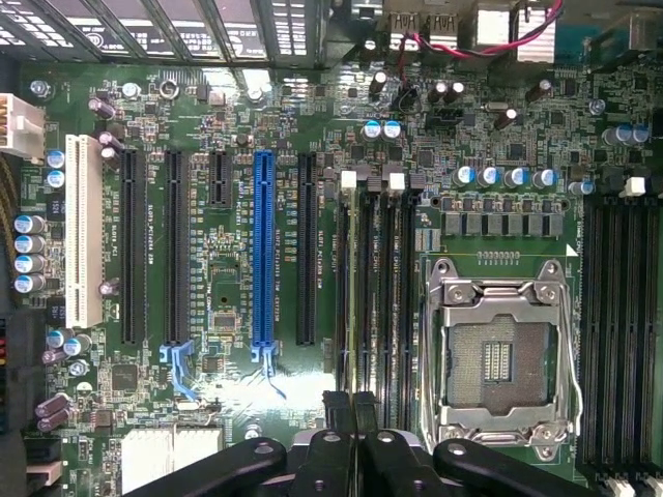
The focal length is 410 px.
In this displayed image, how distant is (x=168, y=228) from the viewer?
0.629 ft

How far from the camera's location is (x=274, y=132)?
0.196 metres

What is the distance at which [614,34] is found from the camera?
18.7cm

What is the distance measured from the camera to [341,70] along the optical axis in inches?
7.76

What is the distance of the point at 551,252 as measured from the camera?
20.4 cm

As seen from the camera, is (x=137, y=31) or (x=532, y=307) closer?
(x=137, y=31)

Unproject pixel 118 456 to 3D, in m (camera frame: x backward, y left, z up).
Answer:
(-0.196, 0.103, -0.098)

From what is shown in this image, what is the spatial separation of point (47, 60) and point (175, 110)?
0.207ft

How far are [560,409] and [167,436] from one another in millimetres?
193

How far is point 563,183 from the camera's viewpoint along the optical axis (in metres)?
0.204

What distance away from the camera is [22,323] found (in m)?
0.176

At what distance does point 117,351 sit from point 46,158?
0.318 feet

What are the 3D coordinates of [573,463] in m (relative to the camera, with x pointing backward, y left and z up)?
(-0.207, -0.125, -0.108)

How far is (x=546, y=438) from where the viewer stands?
0.201 metres

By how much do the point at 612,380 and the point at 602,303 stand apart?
0.039 meters

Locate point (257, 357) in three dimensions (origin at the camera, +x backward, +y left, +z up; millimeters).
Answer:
(-184, 33, -47)

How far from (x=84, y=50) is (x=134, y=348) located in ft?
0.453

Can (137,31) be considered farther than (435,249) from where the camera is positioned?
No

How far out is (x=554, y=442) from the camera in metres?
0.202

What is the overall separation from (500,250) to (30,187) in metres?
0.228

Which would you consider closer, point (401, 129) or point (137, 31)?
point (137, 31)
